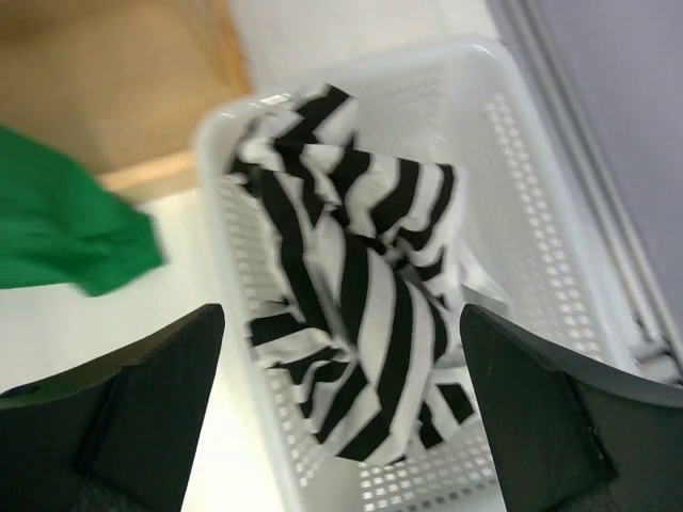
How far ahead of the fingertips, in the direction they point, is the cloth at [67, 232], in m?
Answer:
Around 0.178 m to go.
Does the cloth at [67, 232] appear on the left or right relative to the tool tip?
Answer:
Left, that's it.
